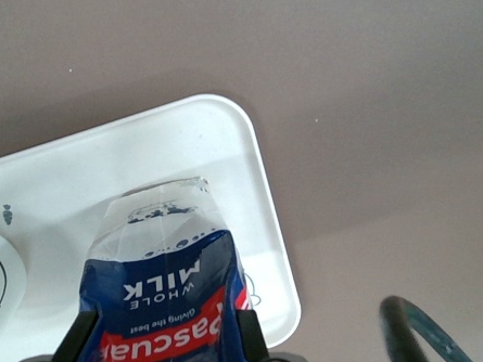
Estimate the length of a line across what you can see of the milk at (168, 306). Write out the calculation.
Real size ≈ 6.1 cm
Endpoints: (79, 306), (248, 306)
Size in pixels = 248 - 79 = 169 px
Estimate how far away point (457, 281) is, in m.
0.348
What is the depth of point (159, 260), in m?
0.168
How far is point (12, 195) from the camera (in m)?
0.308
